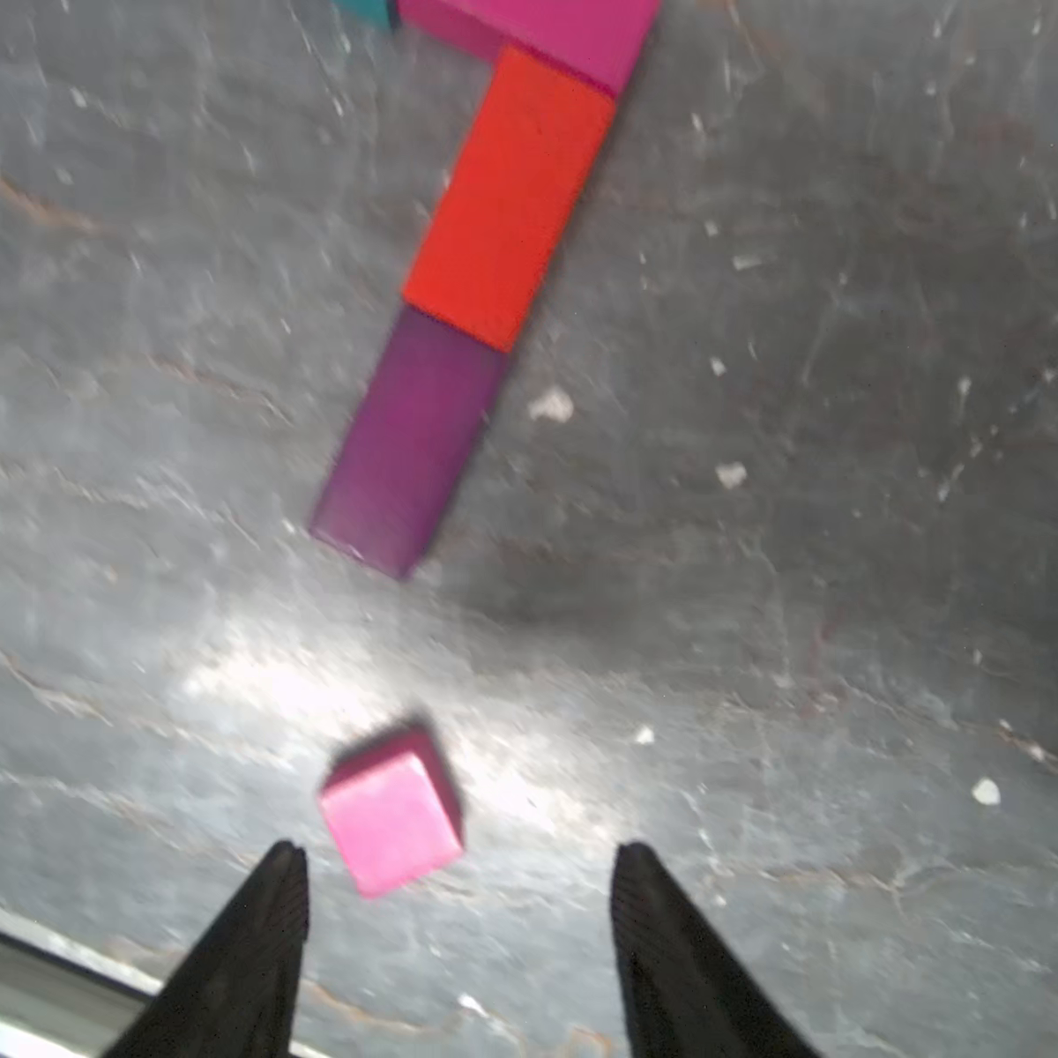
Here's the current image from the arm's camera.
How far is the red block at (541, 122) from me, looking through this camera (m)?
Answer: Estimated at 0.142 m.
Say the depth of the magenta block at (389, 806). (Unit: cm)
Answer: Roughly 15.7 cm.
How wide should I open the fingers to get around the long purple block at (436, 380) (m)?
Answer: It measures about 0.030 m.
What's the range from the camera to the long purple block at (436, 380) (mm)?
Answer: It's 149 mm away.
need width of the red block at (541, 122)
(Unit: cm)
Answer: 3.0 cm
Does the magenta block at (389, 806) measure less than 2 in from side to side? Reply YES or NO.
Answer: YES.
